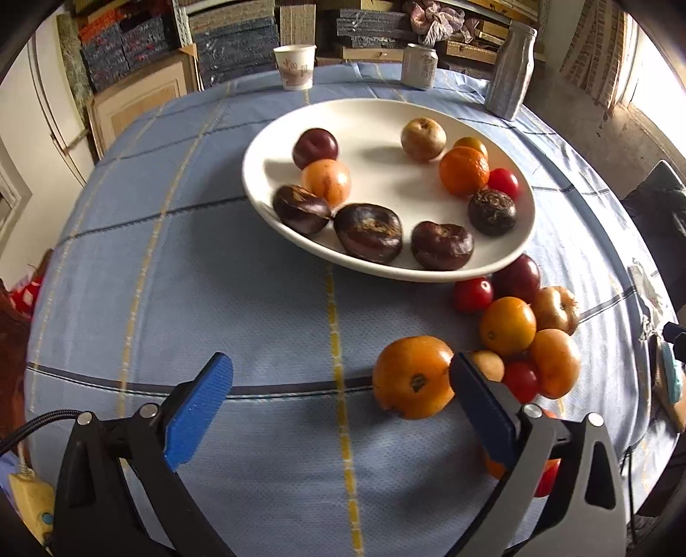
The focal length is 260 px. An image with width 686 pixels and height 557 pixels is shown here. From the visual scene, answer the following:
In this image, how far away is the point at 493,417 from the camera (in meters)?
0.068

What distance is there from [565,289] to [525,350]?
0.068m

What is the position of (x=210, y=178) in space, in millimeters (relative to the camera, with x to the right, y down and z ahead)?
(-135, -110, 237)

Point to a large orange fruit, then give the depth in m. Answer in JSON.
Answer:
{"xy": [411, 377], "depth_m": 0.114}

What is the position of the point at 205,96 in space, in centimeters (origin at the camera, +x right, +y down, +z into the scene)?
(-27.3, -37.9, 38.5)

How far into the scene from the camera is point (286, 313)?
0.165m

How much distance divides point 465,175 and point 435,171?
5.1cm

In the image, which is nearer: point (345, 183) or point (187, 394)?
point (187, 394)

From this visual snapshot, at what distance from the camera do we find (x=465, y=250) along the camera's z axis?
146 millimetres

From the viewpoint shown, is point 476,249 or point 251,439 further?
point 476,249

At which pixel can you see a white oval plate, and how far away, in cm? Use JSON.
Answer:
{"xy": [385, 112], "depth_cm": 26.5}

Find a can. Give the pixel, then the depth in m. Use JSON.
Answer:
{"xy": [419, 65], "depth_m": 0.338}

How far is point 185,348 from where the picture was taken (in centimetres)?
15.1

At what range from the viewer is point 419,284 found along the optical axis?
0.577 feet

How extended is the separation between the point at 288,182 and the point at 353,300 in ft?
0.385

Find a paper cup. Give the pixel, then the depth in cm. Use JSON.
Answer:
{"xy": [295, 67], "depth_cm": 32.6}

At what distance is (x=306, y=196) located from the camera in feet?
0.504

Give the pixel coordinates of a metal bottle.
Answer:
[509,71]

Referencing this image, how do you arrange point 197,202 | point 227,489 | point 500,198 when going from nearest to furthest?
point 227,489 → point 500,198 → point 197,202

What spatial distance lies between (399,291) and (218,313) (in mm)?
123

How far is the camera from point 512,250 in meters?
0.145

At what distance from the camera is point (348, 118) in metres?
0.261
